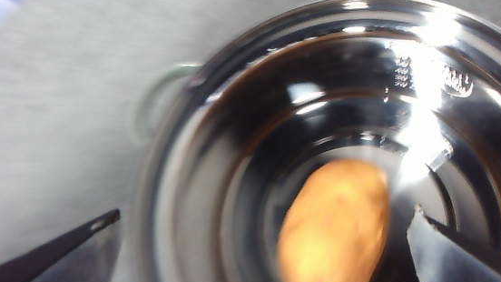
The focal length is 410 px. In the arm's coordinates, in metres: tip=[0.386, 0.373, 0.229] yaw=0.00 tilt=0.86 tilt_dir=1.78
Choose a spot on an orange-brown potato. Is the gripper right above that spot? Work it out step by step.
Orange-brown potato: pixel (333, 235)
Spot straight below the gripper: (309, 273)
Error right in the picture ≈ 0.015 m
Error up in the picture ≈ 0.018 m
Picture right, in the arm's axes = (cos(yaw), sin(yaw)) = (cos(0.00), sin(0.00)) = (1.000, 0.000)
Picture up, in the arm's axes = (-sin(yaw), cos(yaw)) = (0.000, 1.000)
Move = error right × picture right + error up × picture up = 0.015 × (1.000, 0.000) + 0.018 × (0.000, 1.000) = (0.015, 0.018) m
Target = tip + move = (0.386, 0.373) + (0.015, 0.018) = (0.401, 0.391) m
Length of the move = √(0.015² + 0.018²) = 0.023 m
Lined up (within 0.02 m)? 0.023 ≥ 0.02, so no
